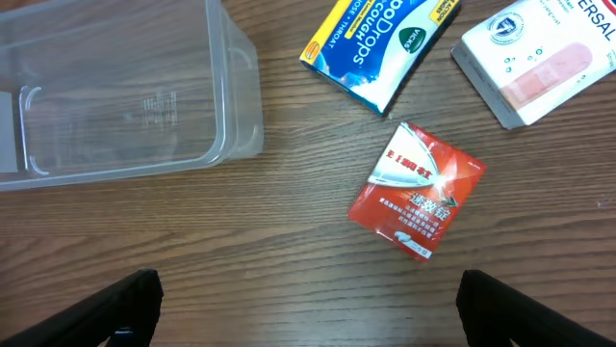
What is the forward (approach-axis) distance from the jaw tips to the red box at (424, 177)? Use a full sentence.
The approach depth from the fingertips to the red box at (424, 177) is about 13.9 centimetres.
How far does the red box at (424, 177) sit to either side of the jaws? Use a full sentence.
To line the gripper up with the red box at (424, 177), it needs to move 8.8 centimetres right.
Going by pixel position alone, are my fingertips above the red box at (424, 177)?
No.
